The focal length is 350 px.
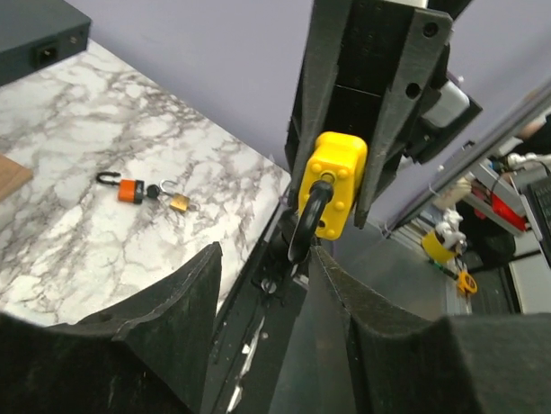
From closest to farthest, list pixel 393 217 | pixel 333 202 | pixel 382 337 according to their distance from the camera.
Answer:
pixel 382 337, pixel 333 202, pixel 393 217

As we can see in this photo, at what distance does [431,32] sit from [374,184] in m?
0.089

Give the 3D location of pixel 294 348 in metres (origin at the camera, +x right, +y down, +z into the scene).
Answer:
(0.034, 0.254, 0.627)

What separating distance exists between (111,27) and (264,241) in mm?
659

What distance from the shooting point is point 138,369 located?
0.061 meters

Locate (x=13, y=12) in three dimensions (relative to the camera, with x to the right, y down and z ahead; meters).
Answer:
(-0.266, -0.197, 0.359)

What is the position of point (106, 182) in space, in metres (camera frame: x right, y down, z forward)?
(-0.314, -0.046, 0.655)

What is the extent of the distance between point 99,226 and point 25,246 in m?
0.107

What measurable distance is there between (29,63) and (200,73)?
55.2 centimetres

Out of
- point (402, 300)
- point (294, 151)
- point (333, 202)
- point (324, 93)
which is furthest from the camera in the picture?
point (402, 300)

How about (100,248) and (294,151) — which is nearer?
(294,151)

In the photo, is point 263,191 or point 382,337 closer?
point 382,337

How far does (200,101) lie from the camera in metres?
0.927

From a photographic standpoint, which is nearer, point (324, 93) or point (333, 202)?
point (333, 202)

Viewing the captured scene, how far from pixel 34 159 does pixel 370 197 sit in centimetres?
64.6

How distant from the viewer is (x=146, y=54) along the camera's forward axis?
89.2cm

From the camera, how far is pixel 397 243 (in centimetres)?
96.0

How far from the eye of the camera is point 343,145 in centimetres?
17.9

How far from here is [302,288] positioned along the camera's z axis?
71.9cm

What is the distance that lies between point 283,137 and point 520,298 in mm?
2543

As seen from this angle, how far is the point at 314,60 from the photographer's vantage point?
0.663 feet

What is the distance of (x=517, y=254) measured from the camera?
5.424 ft

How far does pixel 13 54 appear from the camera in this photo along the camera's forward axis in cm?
33.8
